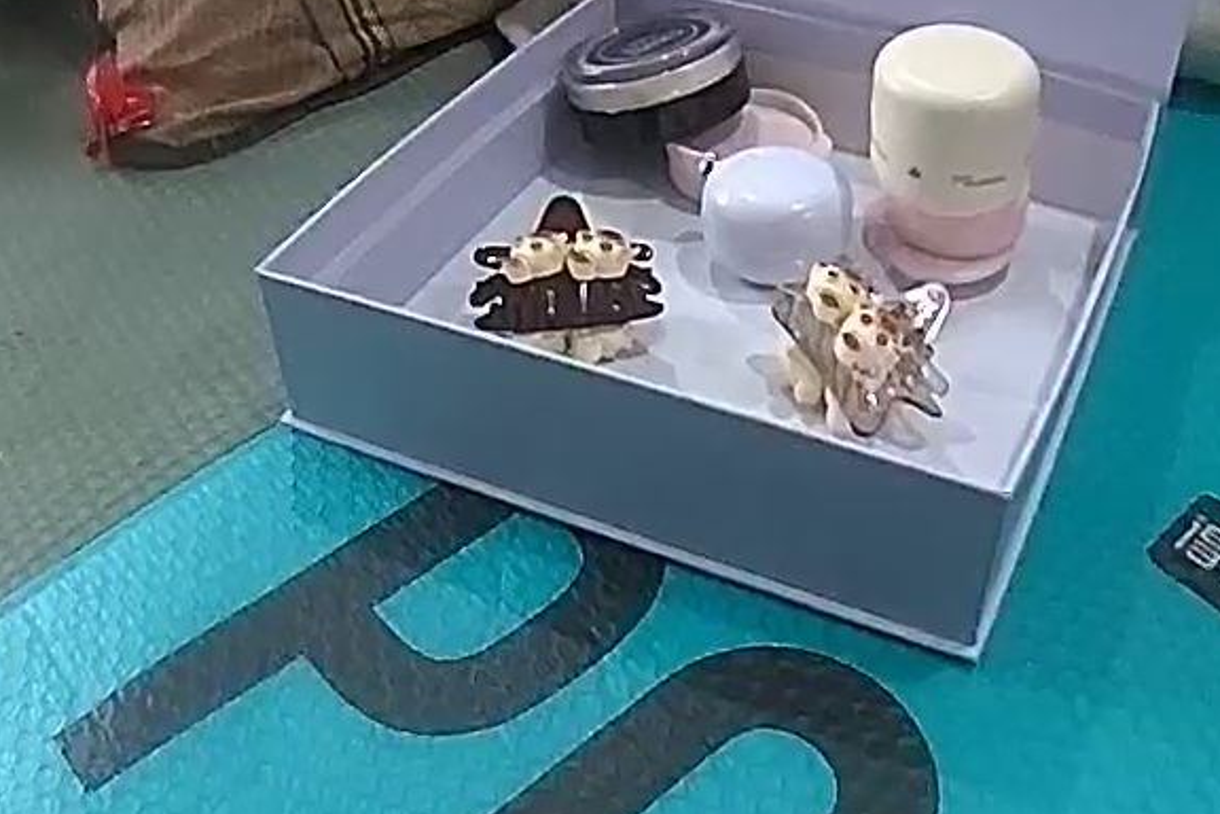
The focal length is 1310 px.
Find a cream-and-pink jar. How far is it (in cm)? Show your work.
Pixel: (952, 147)
Edges: (868, 149), (1031, 159)
Size in pixels = √((1031 - 868)² + (159 - 149)²) = 163 px
True size ≈ 5.1 cm
Distance from the camera = focal length × true size / size in pixels = 1310 × 5.1 / 163 = 41.0 cm
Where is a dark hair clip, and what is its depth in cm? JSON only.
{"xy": [570, 295], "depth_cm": 38.0}
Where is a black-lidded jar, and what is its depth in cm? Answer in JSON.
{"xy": [651, 77], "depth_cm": 42.6}
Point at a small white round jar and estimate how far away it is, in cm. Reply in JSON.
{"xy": [778, 215], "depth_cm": 40.0}
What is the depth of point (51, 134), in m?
0.50
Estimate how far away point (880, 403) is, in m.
0.36
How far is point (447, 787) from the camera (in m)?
0.30
